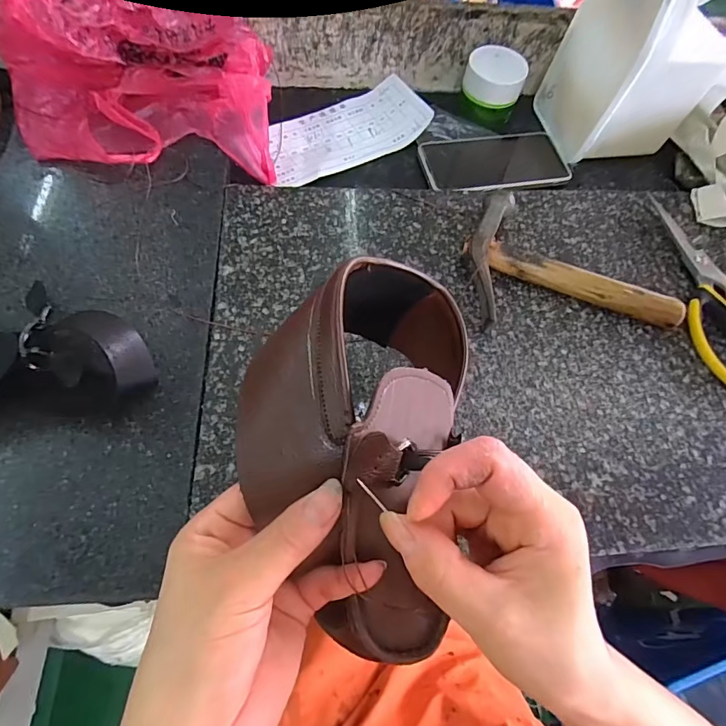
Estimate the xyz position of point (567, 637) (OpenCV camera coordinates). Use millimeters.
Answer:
(79, 106, 172)

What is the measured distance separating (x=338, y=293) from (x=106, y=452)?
0.729 feet

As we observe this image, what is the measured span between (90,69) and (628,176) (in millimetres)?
610

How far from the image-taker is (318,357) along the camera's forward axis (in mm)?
216

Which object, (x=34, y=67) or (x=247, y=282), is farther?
(x=34, y=67)

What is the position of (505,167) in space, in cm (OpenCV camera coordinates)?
(18.9, -25.9, 59.3)

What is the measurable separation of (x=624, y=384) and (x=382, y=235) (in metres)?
0.249

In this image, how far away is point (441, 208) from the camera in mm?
445

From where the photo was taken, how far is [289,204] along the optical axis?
433mm

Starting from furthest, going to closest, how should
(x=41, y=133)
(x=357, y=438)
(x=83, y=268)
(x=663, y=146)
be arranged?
(x=663, y=146) → (x=41, y=133) → (x=83, y=268) → (x=357, y=438)

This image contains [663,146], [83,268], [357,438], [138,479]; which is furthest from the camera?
[663,146]

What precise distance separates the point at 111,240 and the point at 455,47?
0.428 metres

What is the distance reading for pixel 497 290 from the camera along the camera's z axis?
40.6 centimetres

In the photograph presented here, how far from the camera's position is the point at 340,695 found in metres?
0.381

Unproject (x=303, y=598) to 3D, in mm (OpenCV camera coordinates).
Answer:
(-29, 115, 219)

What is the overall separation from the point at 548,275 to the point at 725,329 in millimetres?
168

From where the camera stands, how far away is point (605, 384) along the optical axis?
372mm

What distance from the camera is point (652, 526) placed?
32.4 centimetres

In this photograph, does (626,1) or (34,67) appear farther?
(34,67)

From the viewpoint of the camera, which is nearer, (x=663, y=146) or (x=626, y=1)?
(x=626, y=1)

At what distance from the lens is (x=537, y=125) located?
0.533m

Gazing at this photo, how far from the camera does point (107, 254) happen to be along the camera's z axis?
396 millimetres

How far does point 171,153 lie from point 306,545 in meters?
0.423
